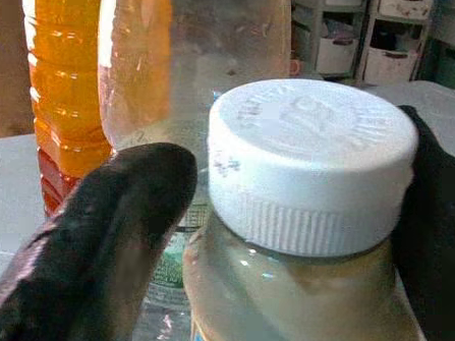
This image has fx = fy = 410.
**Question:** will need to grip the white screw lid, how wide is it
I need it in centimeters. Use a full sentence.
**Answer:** The white screw lid is approximately 3.4 centimeters in width.

